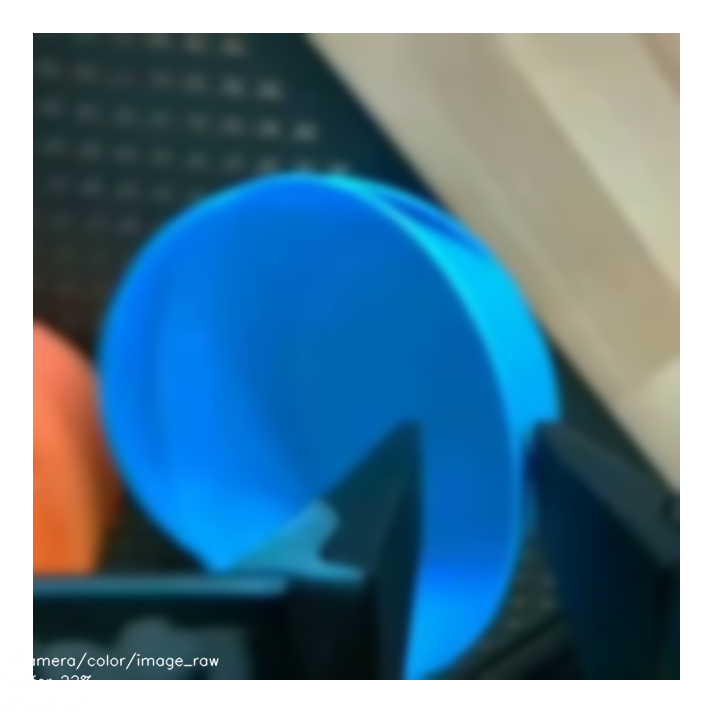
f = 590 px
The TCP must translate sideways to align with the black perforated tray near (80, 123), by 123 mm to the left.
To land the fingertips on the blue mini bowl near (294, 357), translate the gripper 47 mm to the left, 2 mm up and 45 mm forward.
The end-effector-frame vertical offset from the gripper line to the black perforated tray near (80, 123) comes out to 59 mm up.
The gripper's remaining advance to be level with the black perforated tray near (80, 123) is 100 mm.
